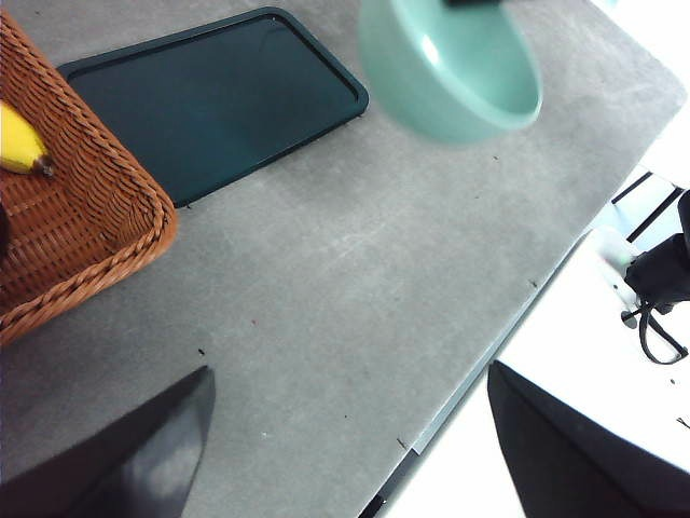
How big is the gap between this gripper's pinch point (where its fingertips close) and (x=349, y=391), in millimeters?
256

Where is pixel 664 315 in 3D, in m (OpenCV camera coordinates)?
(0.331, 0.060, 0.524)

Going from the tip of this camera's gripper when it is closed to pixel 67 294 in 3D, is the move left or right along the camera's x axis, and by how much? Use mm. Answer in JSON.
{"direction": "left", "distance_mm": 163}

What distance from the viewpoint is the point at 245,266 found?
0.39 meters

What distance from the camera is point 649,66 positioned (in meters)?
0.82

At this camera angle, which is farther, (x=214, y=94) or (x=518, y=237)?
(x=518, y=237)

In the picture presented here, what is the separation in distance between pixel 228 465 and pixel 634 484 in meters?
0.29

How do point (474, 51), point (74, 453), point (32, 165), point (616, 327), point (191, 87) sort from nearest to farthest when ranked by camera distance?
point (74, 453)
point (32, 165)
point (474, 51)
point (191, 87)
point (616, 327)

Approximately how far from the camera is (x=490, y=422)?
0.40 metres

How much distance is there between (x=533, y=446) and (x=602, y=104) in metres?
0.74

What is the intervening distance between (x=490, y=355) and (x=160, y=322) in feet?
0.90

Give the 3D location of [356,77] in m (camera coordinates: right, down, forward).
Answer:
(0.003, -0.206, 0.553)

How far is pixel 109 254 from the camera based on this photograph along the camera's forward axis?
0.35 metres

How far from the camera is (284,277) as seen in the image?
0.40 m

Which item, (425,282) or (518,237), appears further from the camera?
(518,237)

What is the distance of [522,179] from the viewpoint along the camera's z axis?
0.56 m

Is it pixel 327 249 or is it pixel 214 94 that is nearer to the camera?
pixel 327 249

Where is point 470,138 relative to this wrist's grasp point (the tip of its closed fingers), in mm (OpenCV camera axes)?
(74, -107, 192)

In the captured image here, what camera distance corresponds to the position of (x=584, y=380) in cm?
45.2

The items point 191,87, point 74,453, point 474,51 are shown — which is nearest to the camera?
point 74,453

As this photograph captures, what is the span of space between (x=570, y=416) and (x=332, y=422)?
0.28 metres

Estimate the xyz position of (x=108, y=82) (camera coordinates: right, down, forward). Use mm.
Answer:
(-211, -153, 425)

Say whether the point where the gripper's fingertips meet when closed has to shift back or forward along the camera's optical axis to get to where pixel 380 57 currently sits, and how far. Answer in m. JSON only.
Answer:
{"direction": "forward", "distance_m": 0.180}

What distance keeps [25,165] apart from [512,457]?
351mm

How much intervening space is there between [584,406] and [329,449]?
9.50 inches

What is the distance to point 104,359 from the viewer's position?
322 mm

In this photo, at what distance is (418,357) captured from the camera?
40.3 centimetres
